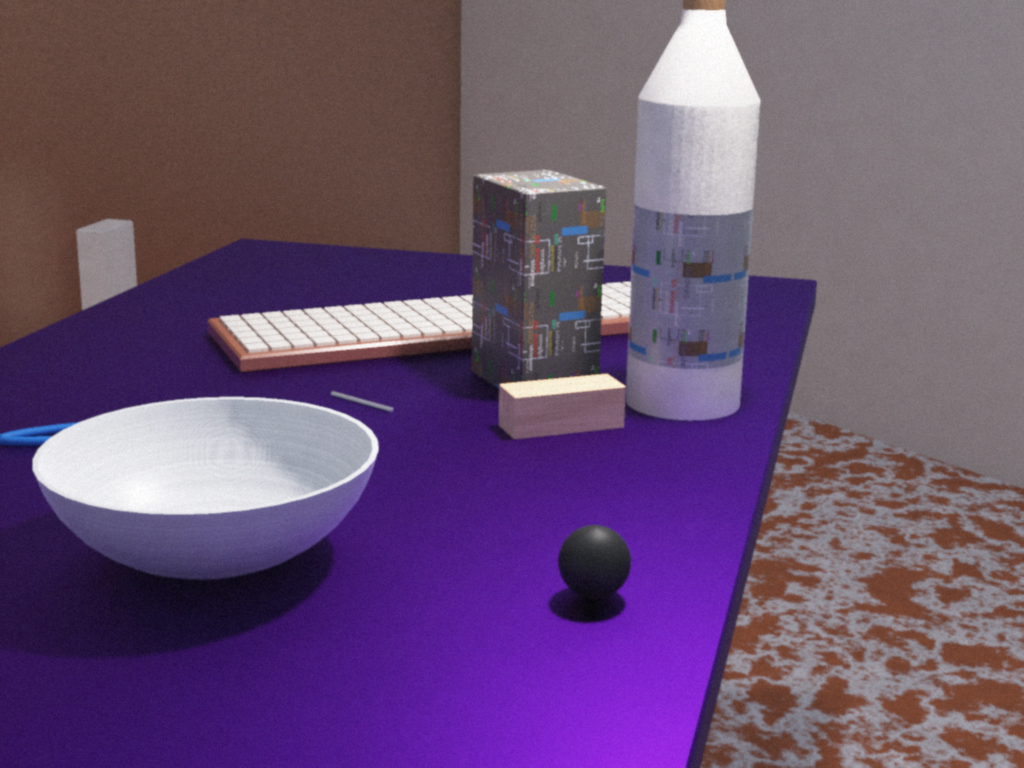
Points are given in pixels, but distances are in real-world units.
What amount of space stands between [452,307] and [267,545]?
0.59m

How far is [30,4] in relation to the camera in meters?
3.80

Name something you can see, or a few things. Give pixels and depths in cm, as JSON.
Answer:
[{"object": "box", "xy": [536, 276], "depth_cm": 108.5}, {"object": "bowl", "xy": [206, 476], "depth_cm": 90.0}]

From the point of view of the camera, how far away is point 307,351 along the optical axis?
119.1cm

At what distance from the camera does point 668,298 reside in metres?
1.06

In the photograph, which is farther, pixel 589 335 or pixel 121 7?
pixel 121 7

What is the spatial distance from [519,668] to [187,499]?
0.28 meters

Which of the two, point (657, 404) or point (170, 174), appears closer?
point (657, 404)

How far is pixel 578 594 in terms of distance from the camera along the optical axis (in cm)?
78.1

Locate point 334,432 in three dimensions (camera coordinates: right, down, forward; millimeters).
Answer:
(-109, 30, 888)

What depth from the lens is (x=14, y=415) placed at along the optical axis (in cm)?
106.4

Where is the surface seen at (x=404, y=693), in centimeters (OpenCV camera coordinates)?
(-5.1, 14.7, 68.6)

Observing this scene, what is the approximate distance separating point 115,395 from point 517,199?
0.34 metres

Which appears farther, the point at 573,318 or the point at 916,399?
the point at 916,399

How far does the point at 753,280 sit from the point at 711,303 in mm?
482

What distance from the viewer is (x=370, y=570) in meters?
0.82

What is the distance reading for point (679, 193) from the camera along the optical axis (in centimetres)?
103.1

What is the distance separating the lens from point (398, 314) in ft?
4.26
